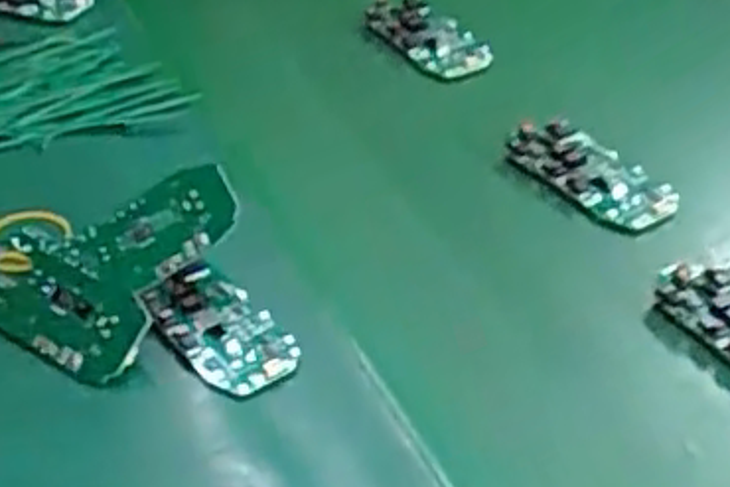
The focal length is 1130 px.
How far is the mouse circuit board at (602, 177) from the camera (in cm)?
58.2
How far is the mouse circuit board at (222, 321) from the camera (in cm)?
49.9
